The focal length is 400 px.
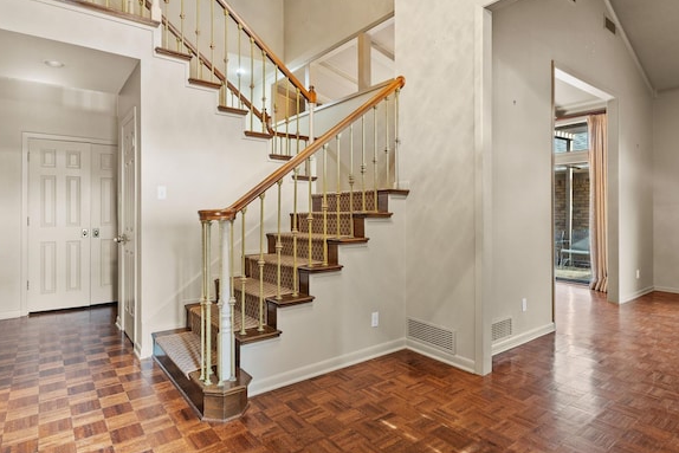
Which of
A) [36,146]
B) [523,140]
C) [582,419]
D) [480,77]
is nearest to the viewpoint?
[582,419]

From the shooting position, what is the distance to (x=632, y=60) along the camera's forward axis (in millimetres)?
5425

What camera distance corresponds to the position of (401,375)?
284 centimetres

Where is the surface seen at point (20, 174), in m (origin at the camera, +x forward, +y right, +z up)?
(4.39, -3.59, 0.59)

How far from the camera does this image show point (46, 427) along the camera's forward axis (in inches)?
83.2

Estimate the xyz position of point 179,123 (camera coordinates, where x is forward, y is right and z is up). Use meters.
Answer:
(3.33, -1.35, 0.87)

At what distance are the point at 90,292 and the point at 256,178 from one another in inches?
111

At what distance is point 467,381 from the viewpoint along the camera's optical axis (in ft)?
9.04

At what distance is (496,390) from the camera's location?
8.56 feet

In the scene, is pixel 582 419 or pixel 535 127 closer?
pixel 582 419

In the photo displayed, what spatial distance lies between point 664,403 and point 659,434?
18.4 inches

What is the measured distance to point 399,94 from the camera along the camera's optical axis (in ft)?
11.5

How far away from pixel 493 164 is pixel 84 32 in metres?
3.34

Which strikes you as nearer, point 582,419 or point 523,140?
point 582,419

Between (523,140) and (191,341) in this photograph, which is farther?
(523,140)

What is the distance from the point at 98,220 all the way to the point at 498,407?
4808mm

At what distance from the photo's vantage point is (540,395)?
254 cm

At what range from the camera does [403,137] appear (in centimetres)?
345

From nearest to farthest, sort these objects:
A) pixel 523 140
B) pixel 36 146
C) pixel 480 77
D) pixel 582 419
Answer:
pixel 582 419 → pixel 480 77 → pixel 523 140 → pixel 36 146

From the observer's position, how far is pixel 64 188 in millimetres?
4683

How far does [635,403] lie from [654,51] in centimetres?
503

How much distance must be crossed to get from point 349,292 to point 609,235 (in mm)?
4094

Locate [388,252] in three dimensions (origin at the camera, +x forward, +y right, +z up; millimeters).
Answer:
(3306, 404, -215)
